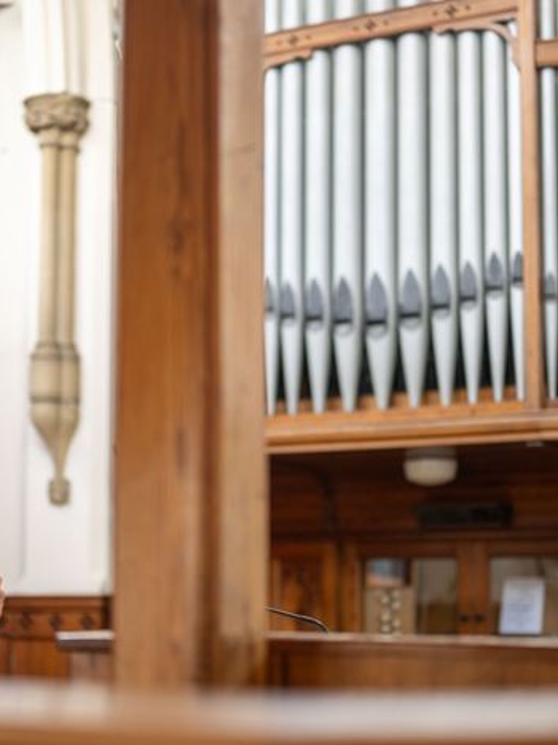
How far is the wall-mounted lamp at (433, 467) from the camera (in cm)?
640.2
